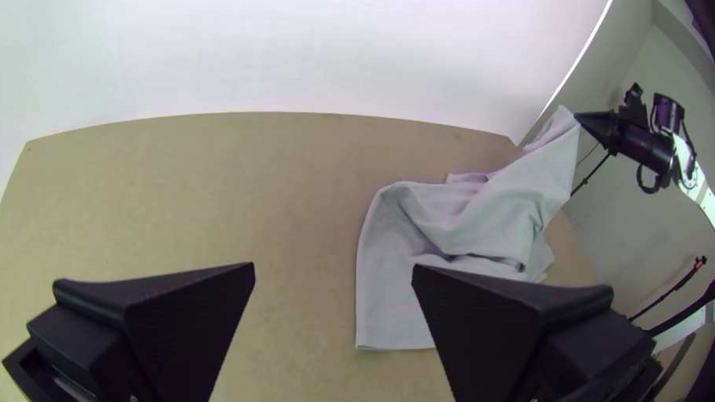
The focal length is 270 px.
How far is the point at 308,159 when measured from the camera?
1.232ft

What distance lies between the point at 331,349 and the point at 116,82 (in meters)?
0.46

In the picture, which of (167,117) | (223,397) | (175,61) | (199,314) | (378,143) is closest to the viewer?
(199,314)

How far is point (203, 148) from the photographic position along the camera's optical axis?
12.59 inches

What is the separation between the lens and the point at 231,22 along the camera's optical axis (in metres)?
0.28

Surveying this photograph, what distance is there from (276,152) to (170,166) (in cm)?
15.0

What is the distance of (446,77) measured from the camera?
0.53 m

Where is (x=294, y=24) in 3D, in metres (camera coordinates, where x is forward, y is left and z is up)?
(0.328, 0.087, 0.260)

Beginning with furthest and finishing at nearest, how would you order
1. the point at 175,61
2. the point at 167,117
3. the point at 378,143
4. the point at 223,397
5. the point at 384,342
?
1. the point at 378,143
2. the point at 167,117
3. the point at 175,61
4. the point at 384,342
5. the point at 223,397

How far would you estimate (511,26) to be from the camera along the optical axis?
1.498 feet

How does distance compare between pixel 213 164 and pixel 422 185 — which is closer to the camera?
pixel 213 164

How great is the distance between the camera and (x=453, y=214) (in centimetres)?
38.0

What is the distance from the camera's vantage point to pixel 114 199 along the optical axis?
0.737 feet

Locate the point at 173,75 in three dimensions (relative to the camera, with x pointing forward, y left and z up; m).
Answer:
(0.299, 0.268, 0.189)

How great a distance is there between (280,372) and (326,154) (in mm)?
298

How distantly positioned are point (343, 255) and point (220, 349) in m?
0.23

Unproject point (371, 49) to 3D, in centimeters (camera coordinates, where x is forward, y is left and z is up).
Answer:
(41.4, -2.8, 26.1)

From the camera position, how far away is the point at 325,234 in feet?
1.02

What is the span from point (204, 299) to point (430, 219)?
0.33 metres

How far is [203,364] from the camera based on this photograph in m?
0.06

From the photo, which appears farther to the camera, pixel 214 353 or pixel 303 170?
pixel 303 170

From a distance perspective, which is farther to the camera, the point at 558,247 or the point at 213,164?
the point at 558,247

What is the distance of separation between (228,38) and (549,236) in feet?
2.39
